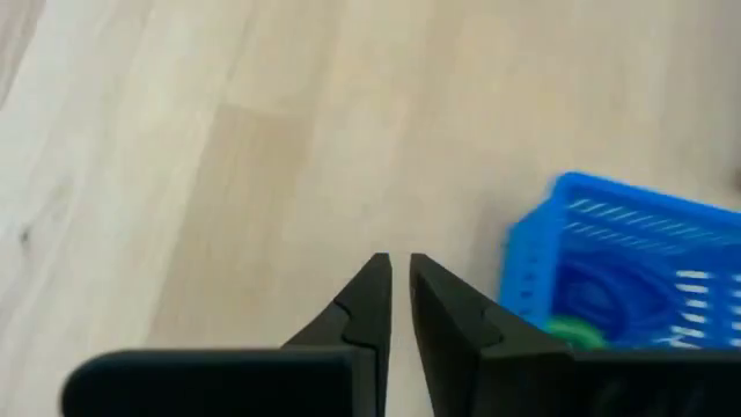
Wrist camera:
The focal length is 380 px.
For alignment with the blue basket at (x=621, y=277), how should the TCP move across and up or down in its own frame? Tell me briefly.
Go 11.1 cm to the right and 4.0 cm down.
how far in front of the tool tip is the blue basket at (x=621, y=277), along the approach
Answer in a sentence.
The gripper's remaining advance to be level with the blue basket at (x=621, y=277) is 6.1 cm.
